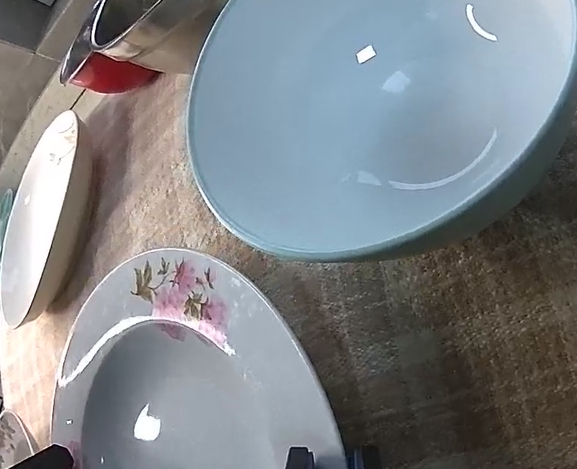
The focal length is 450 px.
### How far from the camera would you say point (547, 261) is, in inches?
4.5 inches

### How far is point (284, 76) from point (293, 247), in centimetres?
6.6 centimetres

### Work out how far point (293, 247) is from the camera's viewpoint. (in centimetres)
10.2 centimetres

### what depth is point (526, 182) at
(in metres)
0.082 metres

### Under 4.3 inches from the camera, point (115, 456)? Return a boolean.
False

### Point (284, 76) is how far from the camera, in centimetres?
14.0 centimetres

